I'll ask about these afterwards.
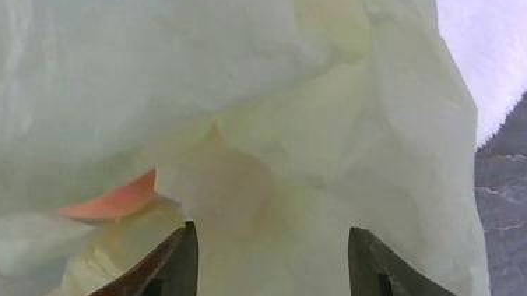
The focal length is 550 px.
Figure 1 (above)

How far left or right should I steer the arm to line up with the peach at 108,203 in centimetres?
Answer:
5.5 cm to the left
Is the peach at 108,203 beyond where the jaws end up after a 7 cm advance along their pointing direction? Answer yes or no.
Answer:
no
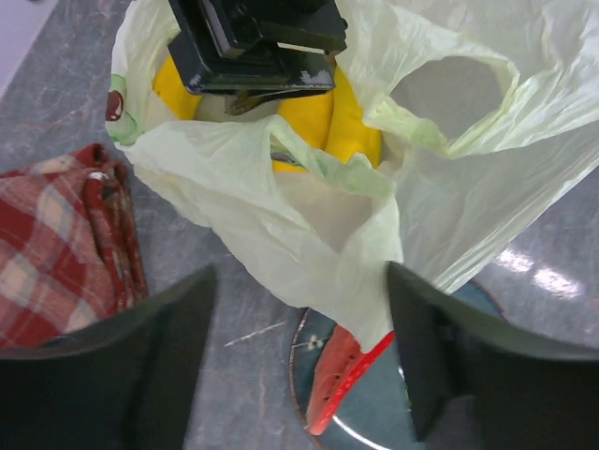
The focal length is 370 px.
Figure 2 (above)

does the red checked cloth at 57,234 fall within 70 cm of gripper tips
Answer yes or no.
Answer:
yes
